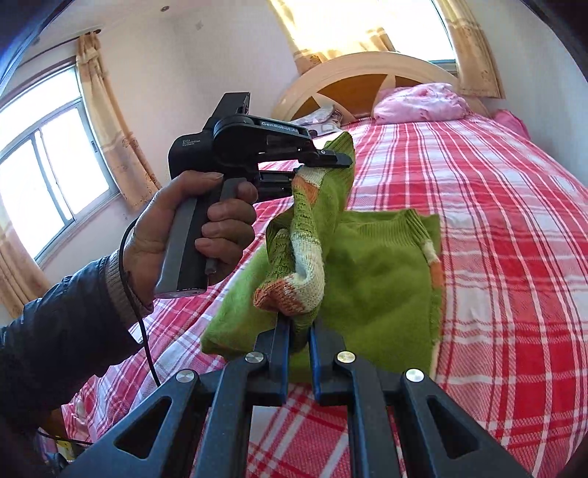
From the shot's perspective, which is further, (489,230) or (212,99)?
(212,99)

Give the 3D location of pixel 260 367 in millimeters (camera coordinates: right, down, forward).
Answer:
(-13, 40, 73)

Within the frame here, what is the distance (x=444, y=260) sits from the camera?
22.8 centimetres

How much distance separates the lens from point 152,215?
0.16m

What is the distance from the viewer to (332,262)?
255 mm

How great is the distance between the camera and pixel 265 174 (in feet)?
0.80

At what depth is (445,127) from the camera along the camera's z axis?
2.366ft

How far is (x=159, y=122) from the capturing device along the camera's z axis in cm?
147.1

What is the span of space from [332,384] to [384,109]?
1.42 m

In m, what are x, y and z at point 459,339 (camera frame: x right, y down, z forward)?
(0.142, 0.074, 0.148)

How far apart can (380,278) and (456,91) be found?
1.54 meters

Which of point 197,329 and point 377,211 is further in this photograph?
point 377,211

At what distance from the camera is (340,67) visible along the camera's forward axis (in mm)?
1207

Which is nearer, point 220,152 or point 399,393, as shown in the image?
point 399,393

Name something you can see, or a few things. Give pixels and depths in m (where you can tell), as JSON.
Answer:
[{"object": "small green sweater", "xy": [382, 265], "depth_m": 0.223}, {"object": "headboard", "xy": [367, 70], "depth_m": 1.142}, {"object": "bed", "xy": [495, 191]}, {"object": "windows", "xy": [48, 176]}]

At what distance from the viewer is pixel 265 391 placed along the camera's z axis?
0.07 metres

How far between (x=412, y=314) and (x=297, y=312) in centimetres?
12.0

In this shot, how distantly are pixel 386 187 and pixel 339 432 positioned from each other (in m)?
0.42
